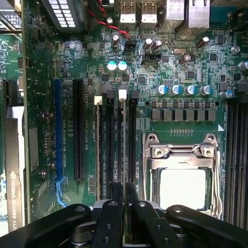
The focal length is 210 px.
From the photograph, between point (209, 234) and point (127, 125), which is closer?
point (209, 234)

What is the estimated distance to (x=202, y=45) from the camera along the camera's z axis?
0.188 meters

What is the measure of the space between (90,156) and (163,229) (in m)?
0.117

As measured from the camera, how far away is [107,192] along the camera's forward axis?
0.190 metres

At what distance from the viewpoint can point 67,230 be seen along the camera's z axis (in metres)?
0.090

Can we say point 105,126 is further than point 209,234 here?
Yes

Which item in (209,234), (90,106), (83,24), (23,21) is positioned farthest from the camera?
(90,106)

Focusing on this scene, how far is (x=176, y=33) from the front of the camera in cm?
18.7

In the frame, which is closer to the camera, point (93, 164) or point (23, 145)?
point (23, 145)

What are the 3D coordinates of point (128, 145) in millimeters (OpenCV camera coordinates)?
(4, 20, 189)

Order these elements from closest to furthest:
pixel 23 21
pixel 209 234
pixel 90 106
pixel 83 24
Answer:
1. pixel 209 234
2. pixel 23 21
3. pixel 83 24
4. pixel 90 106

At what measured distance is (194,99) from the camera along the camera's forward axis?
0.643ft

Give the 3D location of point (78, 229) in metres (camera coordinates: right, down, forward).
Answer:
(-0.021, 0.049, 0.092)

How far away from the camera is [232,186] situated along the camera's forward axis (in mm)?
203

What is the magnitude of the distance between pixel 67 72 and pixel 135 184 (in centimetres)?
12.2

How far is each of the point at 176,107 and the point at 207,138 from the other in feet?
0.138

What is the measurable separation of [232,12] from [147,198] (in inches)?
7.24

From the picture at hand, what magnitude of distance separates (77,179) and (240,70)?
0.601ft

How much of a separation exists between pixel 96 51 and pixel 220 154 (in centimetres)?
15.2

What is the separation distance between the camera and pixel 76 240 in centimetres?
9.2

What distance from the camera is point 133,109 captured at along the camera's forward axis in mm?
186

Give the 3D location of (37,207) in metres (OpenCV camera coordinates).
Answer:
(-0.057, 0.055, 0.129)

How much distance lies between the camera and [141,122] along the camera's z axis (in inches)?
7.54
